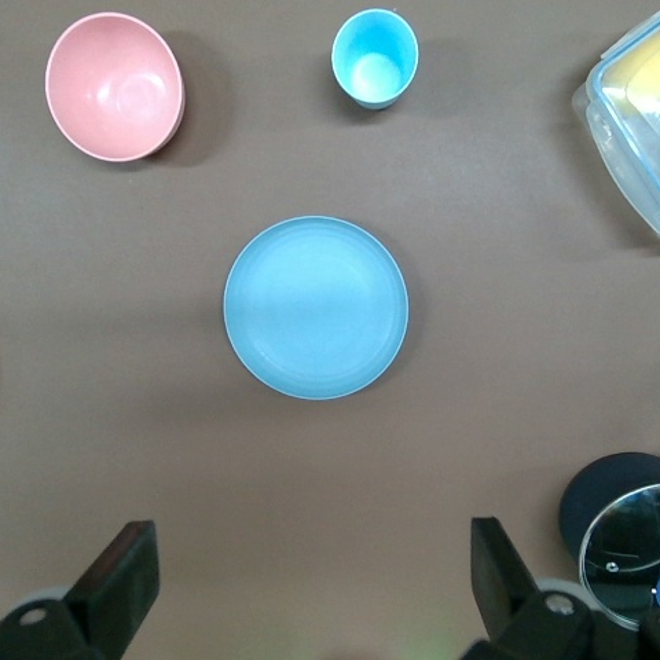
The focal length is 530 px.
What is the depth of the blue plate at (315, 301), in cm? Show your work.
Actual span ~ 20.0 cm
Edge pixels: (316, 216), (316, 399)
Apparent span = 399 - 216 = 183 px
Distance = focal length * actual span / apparent span = 530 * 20.0 / 183 = 57.9 cm
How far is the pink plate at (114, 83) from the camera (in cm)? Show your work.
Actual span ~ 13.1 cm
Edge pixels: (46, 86), (182, 86)
Apparent span = 182 - 46 = 136 px
Distance = focal length * actual span / apparent span = 530 * 13.1 / 136 = 51.1 cm
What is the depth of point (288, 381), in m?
0.600
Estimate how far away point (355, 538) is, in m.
0.647
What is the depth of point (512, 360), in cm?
59.3
